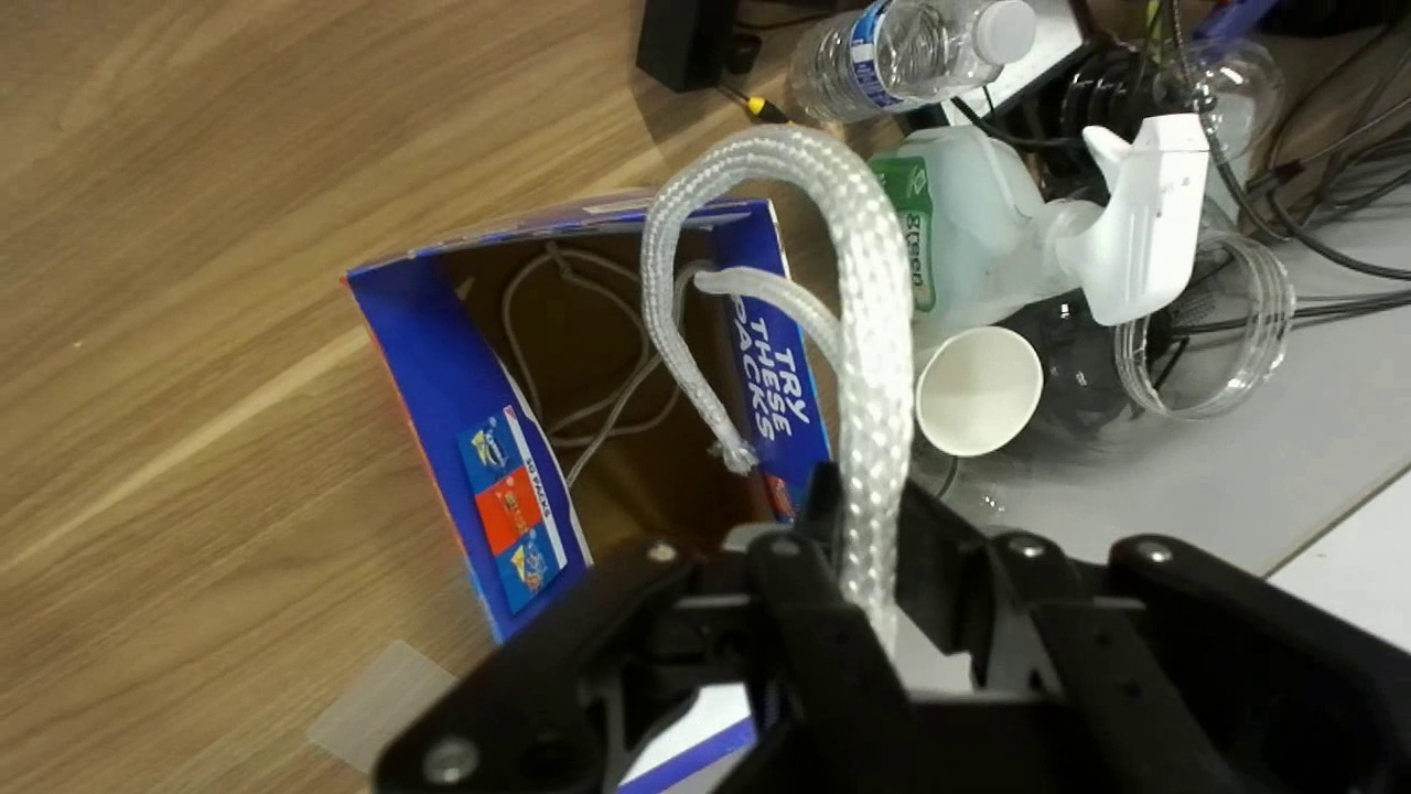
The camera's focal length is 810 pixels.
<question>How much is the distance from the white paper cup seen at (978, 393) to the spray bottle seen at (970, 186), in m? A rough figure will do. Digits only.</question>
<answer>0.15</answer>
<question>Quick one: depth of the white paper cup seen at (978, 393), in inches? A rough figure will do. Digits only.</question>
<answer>22</answer>
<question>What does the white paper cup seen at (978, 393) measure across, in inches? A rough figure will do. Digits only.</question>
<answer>3</answer>
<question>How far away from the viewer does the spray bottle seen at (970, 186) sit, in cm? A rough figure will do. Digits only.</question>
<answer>47</answer>
